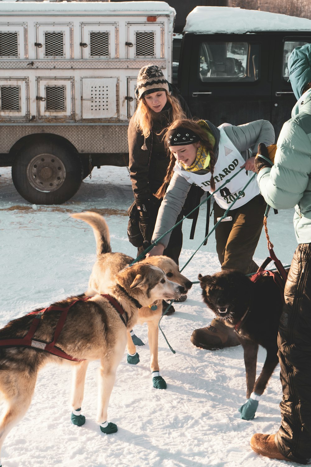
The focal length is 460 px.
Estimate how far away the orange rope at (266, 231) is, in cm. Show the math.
Endpoints: (264, 215), (270, 249)
Real size ~ 17.6 cm
Size in the image = sqrt((270 - 264)**2 + (249 - 215)**2) = 35 px
Distance = focal length * real size / size in the image = 460 * 17.6 / 35 = 231.3 cm
